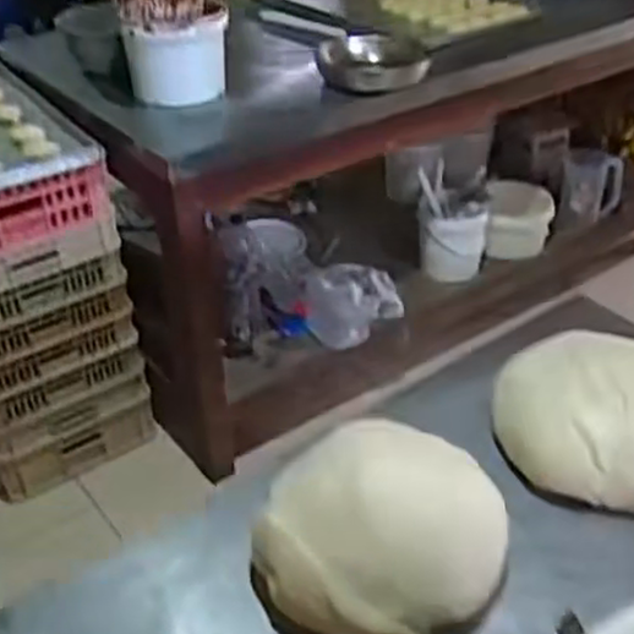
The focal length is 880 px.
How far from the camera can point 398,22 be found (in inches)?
100.12

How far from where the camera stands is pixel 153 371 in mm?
2346

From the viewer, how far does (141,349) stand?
2.324 metres

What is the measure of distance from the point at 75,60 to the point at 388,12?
95.1cm

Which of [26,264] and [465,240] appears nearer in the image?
[26,264]

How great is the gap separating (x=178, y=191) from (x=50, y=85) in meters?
0.689

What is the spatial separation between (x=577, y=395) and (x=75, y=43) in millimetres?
1648

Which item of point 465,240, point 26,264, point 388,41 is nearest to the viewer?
point 26,264

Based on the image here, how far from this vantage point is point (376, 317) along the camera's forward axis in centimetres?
225.0

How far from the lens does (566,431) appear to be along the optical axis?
0.935 metres

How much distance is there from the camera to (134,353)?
2.273 metres

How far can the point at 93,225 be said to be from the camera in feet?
6.647

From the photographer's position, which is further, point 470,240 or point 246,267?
point 470,240

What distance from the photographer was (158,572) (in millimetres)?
888

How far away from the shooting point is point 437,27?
8.039 ft

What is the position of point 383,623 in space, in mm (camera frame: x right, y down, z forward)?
(58, 265, 749)

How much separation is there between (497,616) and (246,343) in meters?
1.579

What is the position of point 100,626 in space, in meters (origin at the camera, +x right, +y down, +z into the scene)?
(-0.204, 0.293, 0.827)

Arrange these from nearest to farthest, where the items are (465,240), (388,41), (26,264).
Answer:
(26,264) → (388,41) → (465,240)

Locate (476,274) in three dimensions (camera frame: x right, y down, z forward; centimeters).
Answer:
(48.8, -12.8, 269.2)

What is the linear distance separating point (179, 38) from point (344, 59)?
1.414ft

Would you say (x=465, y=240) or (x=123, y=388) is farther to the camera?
(x=465, y=240)

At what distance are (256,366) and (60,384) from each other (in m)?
0.500
